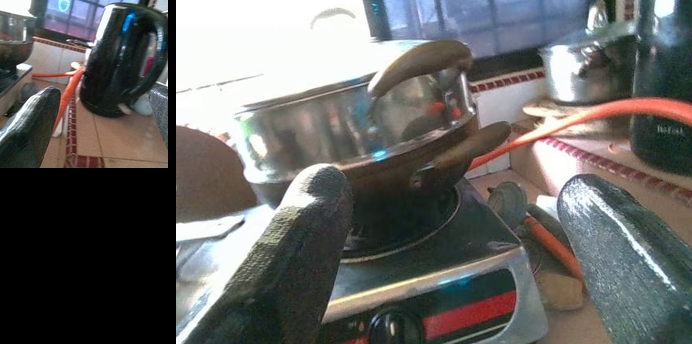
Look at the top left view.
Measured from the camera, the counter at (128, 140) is 29.0 centimetres away.
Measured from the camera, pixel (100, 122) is 32.5 centimetres away.
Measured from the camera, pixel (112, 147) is 25.7 centimetres away.
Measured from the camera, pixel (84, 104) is 37.4 centimetres away.
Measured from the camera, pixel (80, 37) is 86.8 centimetres away.
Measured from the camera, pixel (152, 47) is 30.5 centimetres away.
